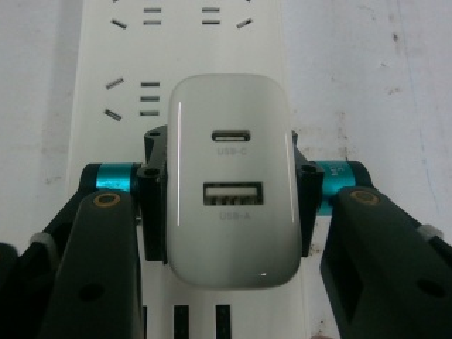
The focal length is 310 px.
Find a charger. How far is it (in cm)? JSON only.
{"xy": [233, 236], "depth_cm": 7.7}
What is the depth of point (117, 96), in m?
0.123
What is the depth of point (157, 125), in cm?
12.0
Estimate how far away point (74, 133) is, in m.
0.119
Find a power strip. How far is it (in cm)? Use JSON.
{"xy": [158, 41], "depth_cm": 12.9}
